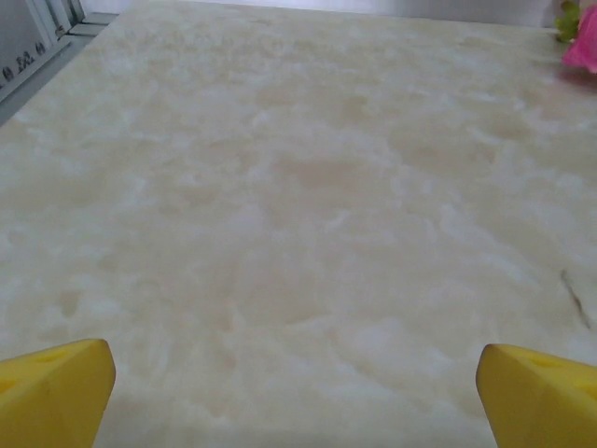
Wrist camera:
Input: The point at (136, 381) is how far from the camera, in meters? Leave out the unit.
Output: 0.142
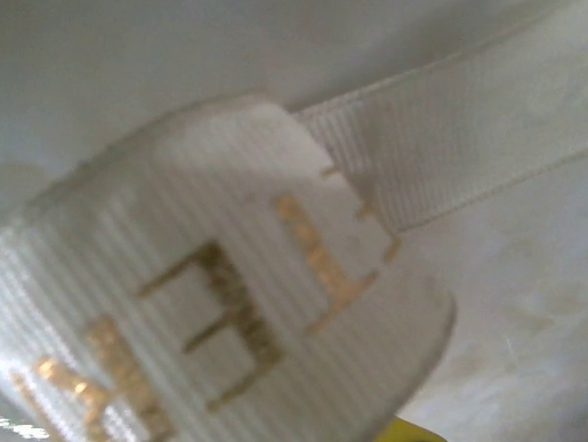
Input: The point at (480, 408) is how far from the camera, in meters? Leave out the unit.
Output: 0.107
